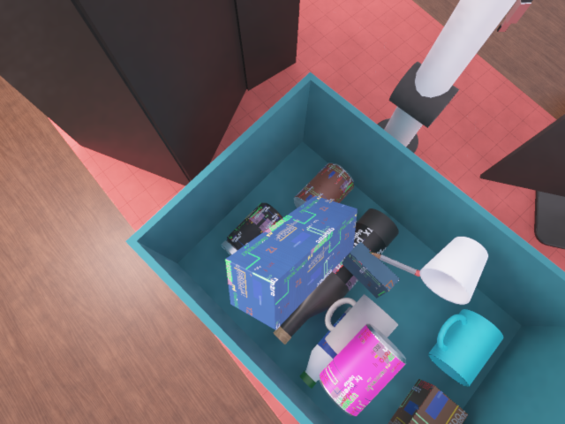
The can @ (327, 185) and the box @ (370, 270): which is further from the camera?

the can

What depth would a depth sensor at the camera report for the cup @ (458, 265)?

51.6 cm

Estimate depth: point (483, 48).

202.3 cm

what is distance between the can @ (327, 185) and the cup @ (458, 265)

27.8 cm

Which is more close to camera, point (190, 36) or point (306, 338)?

point (190, 36)

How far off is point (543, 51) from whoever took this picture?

202.0 cm

